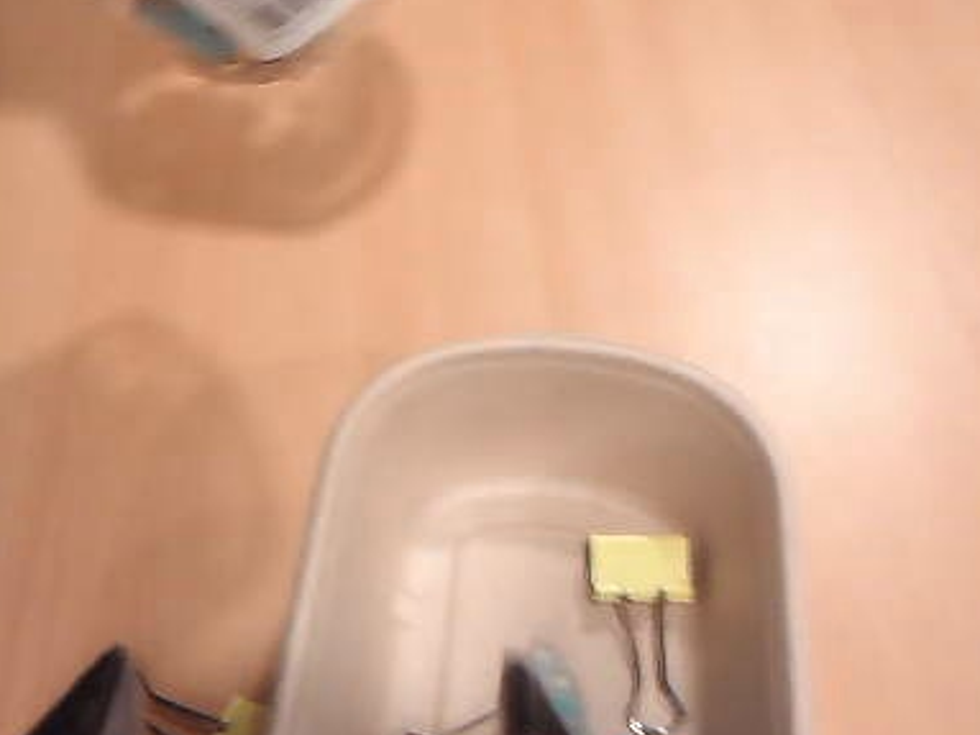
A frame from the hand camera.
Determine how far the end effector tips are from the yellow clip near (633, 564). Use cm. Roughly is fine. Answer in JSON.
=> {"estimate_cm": 22}
